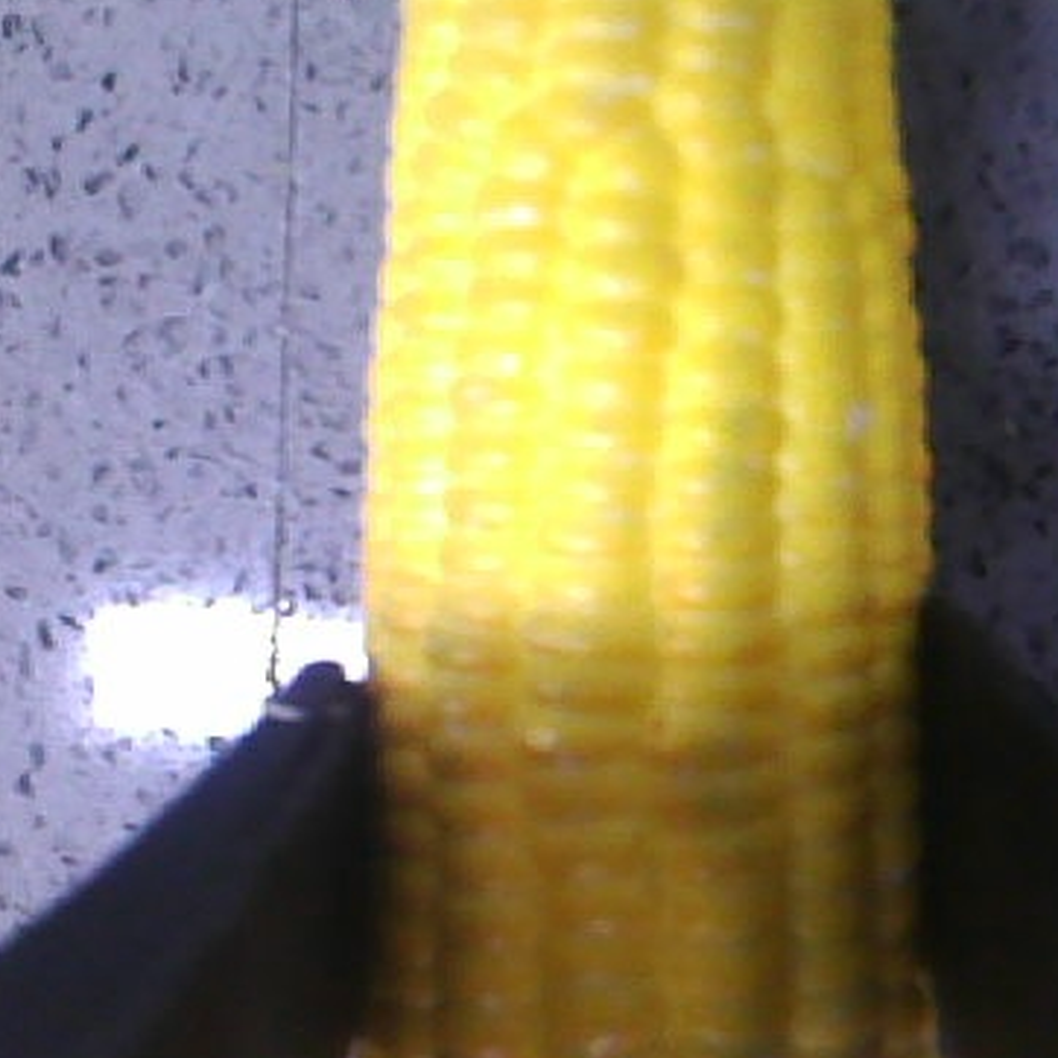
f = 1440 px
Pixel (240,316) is 0.0 centimetres above the floor.
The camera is 14.8 centimetres above the floor.
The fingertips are 3.2 centimetres off the floor.
